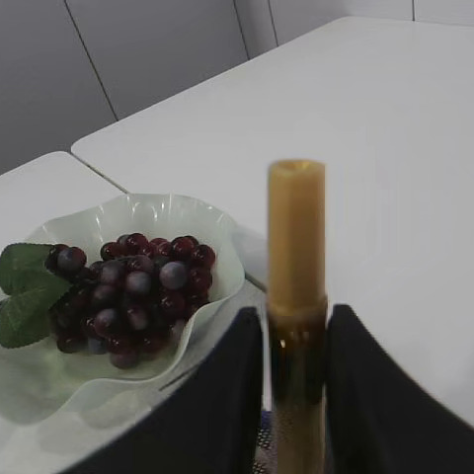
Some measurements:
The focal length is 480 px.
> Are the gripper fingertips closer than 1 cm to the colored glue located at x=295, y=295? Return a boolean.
False
